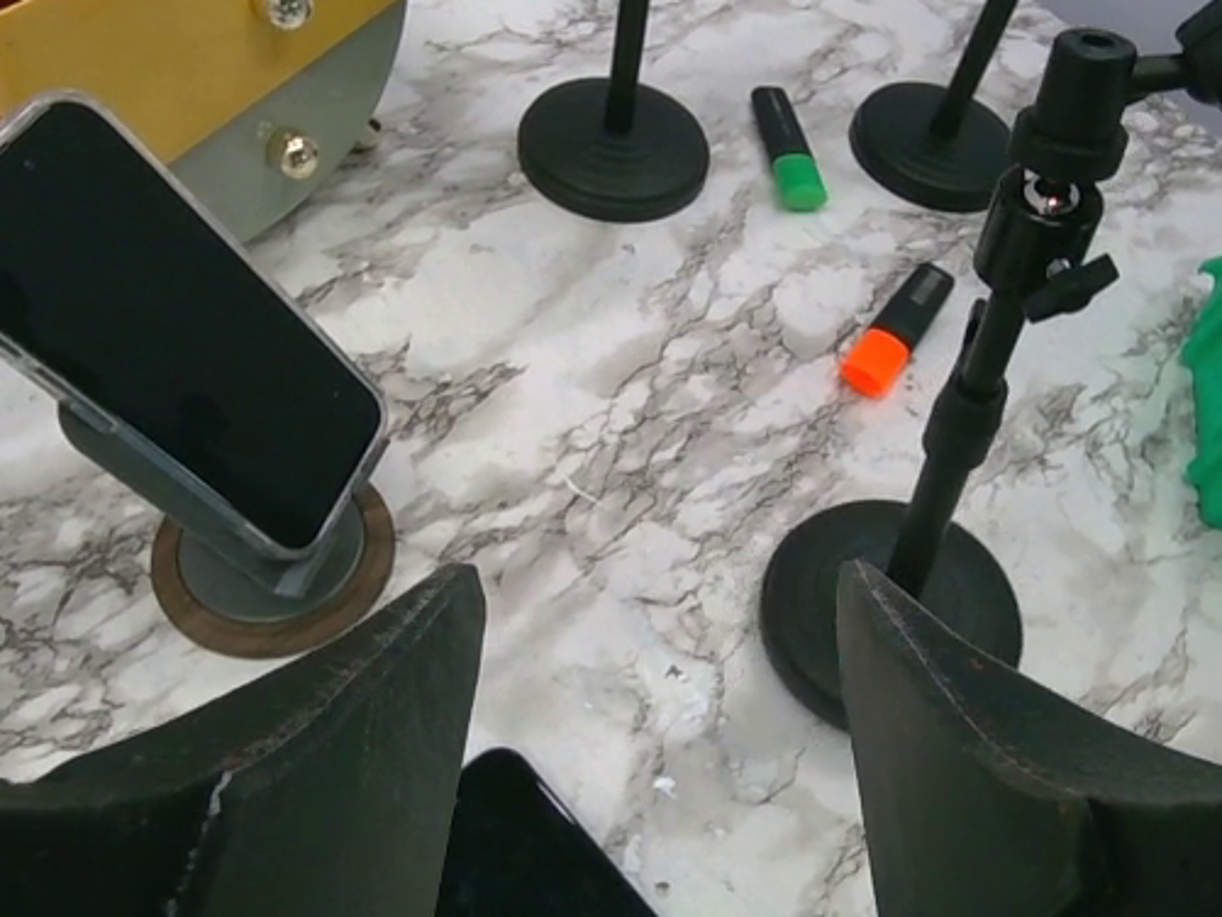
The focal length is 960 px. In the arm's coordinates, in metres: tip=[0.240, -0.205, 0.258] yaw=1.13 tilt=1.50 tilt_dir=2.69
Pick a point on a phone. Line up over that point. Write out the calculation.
Phone: at (64, 247)
Where the gripper would land: (572, 903)
Error right in the picture ≈ -0.162 m
Error up in the picture ≈ 0.135 m
Picture right, in the arm's axes = (cos(yaw), sin(yaw)) = (cos(1.13), sin(1.13)) = (0.427, 0.904)
Picture up, in the arm's axes = (-sin(yaw), cos(yaw)) = (-0.904, 0.427)
Move = error right * picture right + error up * picture up = -0.162 * (0.427, 0.904) + 0.135 * (-0.904, 0.427) = (-0.191, -0.089) m
New position = tip + move = (0.240, -0.205) + (-0.191, -0.089) = (0.049, -0.294) m
Distance to move = sqrt((-0.191)^2 + (-0.089)^2) = 0.211 m
Lined up already (within 0.02 m)? 0.211 >= 0.02, so no
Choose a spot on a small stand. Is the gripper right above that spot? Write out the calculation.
Small stand: at (611, 147)
Where the gripper would land: (572, 903)
Error right in the picture ≈ -0.010 m, after correcting for the viewing angle (in raw pixels, the point is right of the landing spot)
Error up in the picture ≈ 0.391 m
Picture right, in the arm's axes = (cos(yaw), sin(yaw)) = (cos(1.13), sin(1.13)) = (0.427, 0.904)
Picture up, in the arm's axes = (-sin(yaw), cos(yaw)) = (-0.904, 0.427)
Move = error right * picture right + error up * picture up = -0.010 * (0.427, 0.904) + 0.391 * (-0.904, 0.427) = (-0.358, 0.158) m
New position = tip + move = (0.240, -0.205) + (-0.358, 0.158) = (-0.118, -0.047) m
Distance to move = sqrt((-0.358)^2 + 0.158^2) = 0.391 m
Lined up (within 0.02 m)? 0.391 >= 0.02, so no
